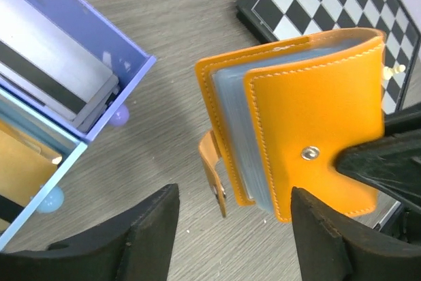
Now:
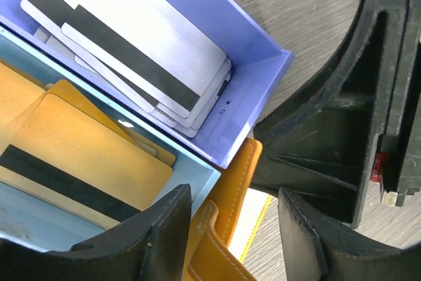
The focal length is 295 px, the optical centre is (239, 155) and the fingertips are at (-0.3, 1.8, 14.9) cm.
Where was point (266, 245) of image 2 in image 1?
[205, 254]
